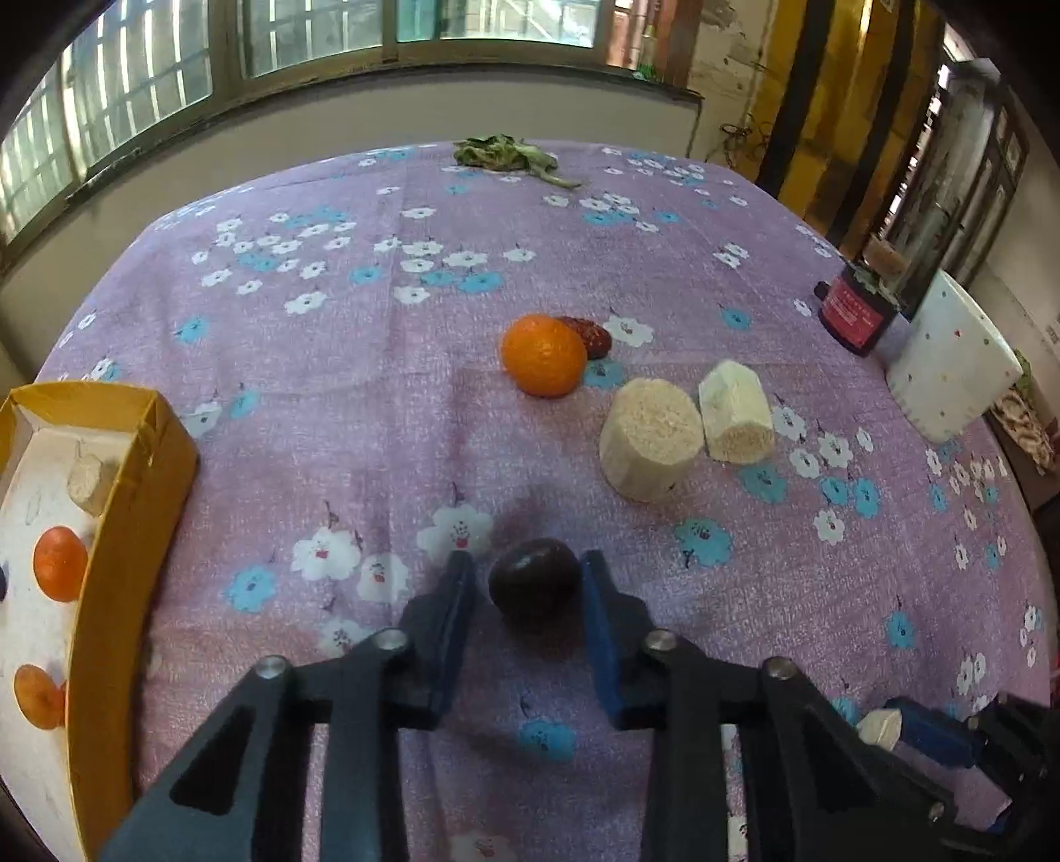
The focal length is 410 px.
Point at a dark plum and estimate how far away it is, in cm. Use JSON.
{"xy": [533, 579], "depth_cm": 11.0}
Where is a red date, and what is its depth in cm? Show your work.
Position in the image: (592, 335)
Edge pixels: (577, 317), (606, 356)
Span in the image = √((606 − 577)² + (356 − 317)²) = 49 px
Real span ≈ 2.3 cm
Distance from the camera = focal length × real span / span in the image = 410 × 2.3 / 49 = 19.2 cm
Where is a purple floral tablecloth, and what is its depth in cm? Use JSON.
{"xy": [371, 370], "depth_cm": 17.4}
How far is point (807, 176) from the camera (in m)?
0.785
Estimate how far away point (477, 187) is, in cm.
30.8
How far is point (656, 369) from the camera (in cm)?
18.7
